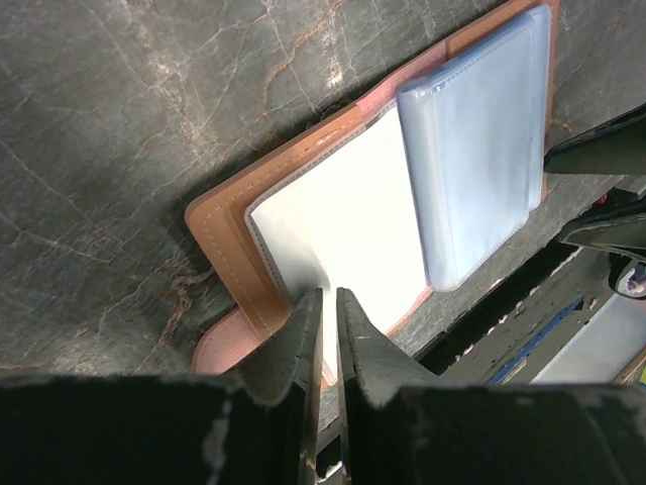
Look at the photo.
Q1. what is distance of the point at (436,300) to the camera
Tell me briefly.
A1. Close to 21.3 cm.

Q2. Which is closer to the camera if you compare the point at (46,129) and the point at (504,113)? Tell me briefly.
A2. The point at (46,129), it seems.

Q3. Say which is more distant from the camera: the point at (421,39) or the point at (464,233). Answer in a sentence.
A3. It would be the point at (464,233).

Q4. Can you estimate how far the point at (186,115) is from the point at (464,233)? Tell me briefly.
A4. Looks like 12.0 cm.

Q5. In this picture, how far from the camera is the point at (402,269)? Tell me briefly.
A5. Looks like 17.4 cm.

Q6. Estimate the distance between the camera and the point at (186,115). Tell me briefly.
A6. Maybe 10.5 cm.

